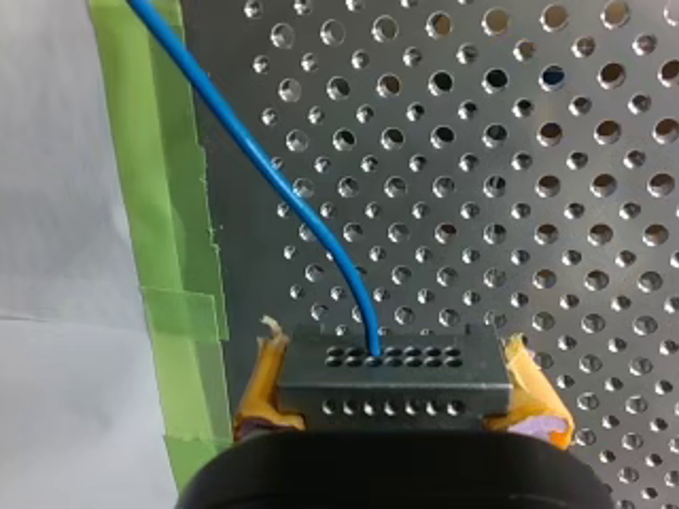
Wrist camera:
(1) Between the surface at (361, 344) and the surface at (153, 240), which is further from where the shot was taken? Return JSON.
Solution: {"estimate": "surface at (153, 240)"}
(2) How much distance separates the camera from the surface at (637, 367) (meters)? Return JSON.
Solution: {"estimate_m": 0.266}
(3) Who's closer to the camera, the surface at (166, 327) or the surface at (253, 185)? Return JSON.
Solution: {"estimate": "surface at (253, 185)"}
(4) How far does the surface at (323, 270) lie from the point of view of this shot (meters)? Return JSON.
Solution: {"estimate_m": 0.287}
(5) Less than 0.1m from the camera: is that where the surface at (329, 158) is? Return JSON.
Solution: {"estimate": false}
